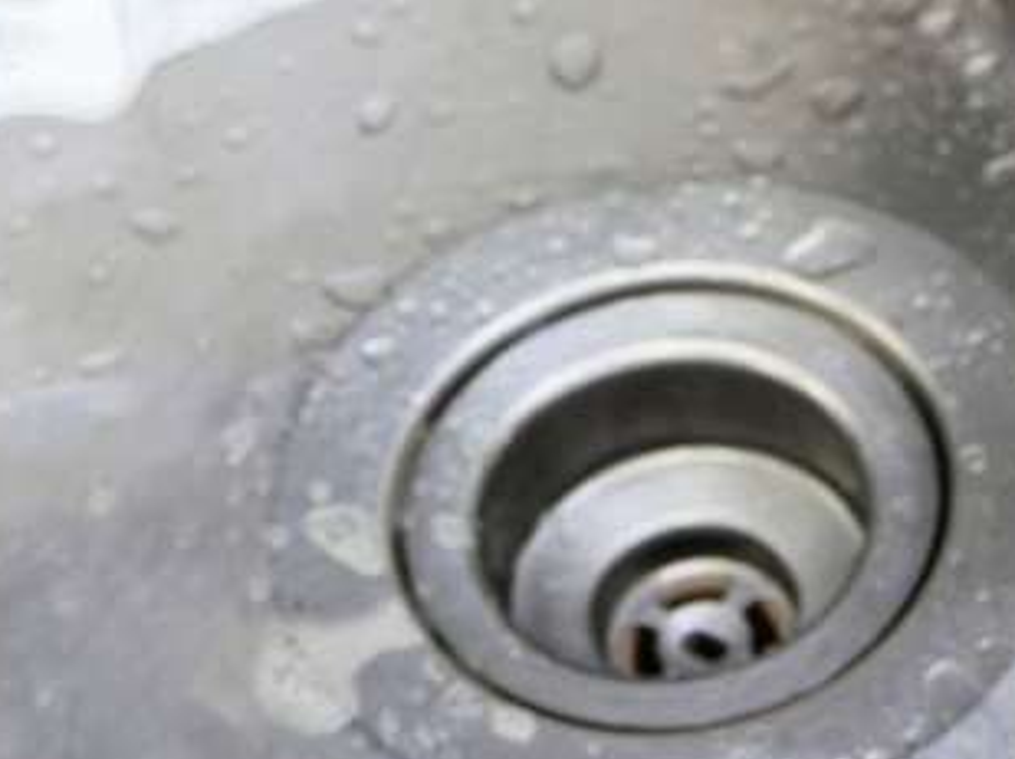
The physical width of the drain hole at <671, 510> comes out to 3 in.
The camera depth at the drain strainer at <668, 507> is 30 in.
